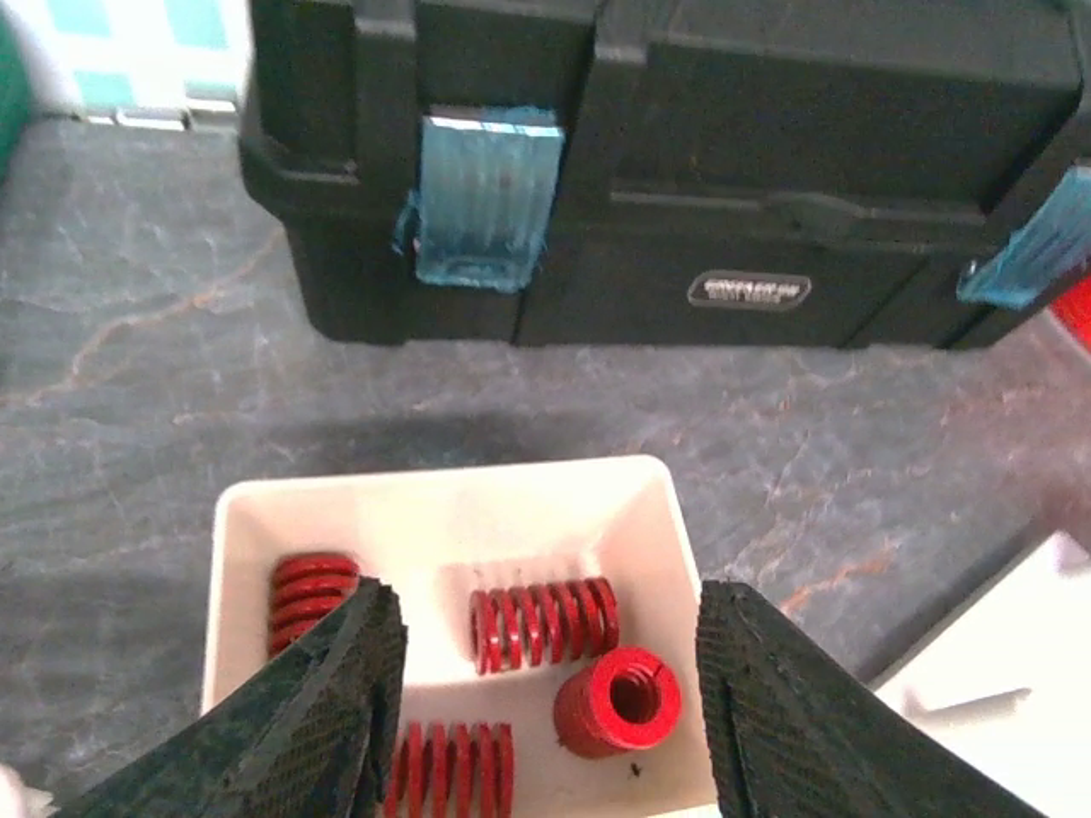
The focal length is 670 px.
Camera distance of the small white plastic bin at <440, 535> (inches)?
9.8in
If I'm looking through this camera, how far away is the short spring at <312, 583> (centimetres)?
23.0cm
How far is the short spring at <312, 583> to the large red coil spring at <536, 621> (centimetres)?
7.9cm
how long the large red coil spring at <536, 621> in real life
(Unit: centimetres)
5.3cm
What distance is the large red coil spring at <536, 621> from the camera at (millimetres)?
238mm
